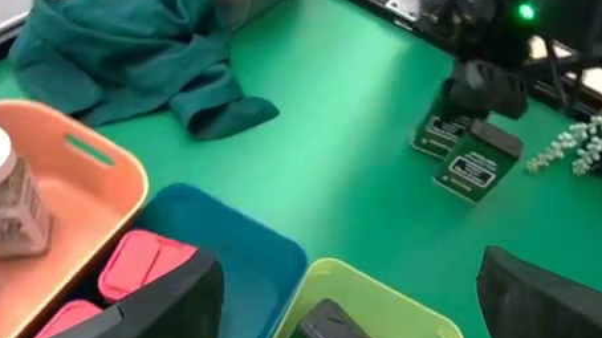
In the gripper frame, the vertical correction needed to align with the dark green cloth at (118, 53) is 4.4 centimeters up.
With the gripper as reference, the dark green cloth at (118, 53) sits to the left.
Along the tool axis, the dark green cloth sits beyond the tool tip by 35.5 centimeters.
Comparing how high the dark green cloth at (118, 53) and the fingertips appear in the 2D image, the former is higher.
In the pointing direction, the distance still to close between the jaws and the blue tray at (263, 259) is 22.6 centimeters.
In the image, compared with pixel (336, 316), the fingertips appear higher.
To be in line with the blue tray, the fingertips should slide 5.1 centimeters to the left.
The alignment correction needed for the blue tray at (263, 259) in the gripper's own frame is 5.1 centimeters to the left and 11.7 centimeters down.
